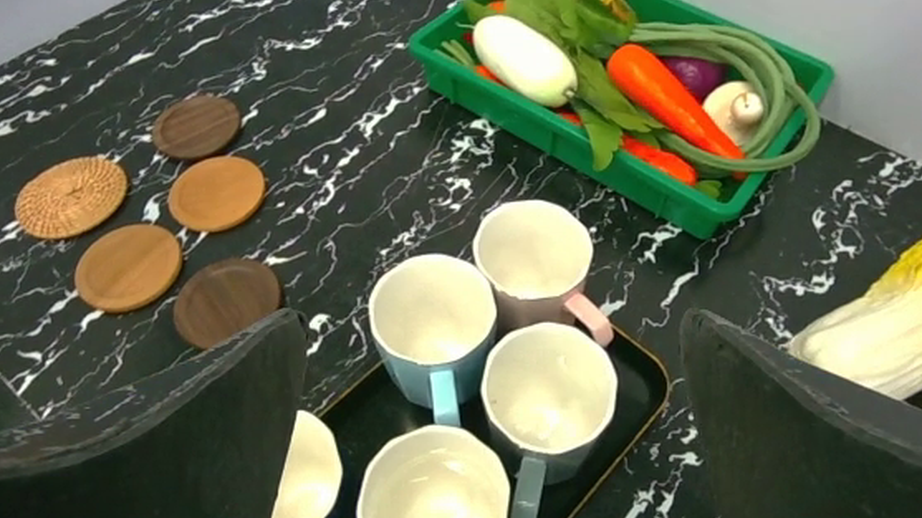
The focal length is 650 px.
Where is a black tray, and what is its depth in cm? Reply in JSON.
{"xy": [369, 416], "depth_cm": 49.2}
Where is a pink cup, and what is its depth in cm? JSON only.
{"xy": [532, 245], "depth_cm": 47.4}
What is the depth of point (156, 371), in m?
0.519
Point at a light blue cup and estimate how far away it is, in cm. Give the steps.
Location: (432, 308)
Edge pixels: (408, 399), (449, 258)
Apparent span = sqrt((449 - 408)**2 + (399 - 258)**2) = 147 px
True span ~ 10.5 cm
Distance = focal length * true span / apparent span = 650 * 10.5 / 147 = 46.4 cm
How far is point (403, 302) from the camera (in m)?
0.441
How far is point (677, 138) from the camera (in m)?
0.594
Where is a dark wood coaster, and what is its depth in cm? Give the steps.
Location: (237, 292)
Edge pixels: (176, 326), (272, 270)
Apparent span = sqrt((272 - 176)**2 + (326 - 270)**2) = 111 px
True span ~ 8.9 cm
Distance = focal length * true span / apparent span = 650 * 8.9 / 111 = 52.1 cm
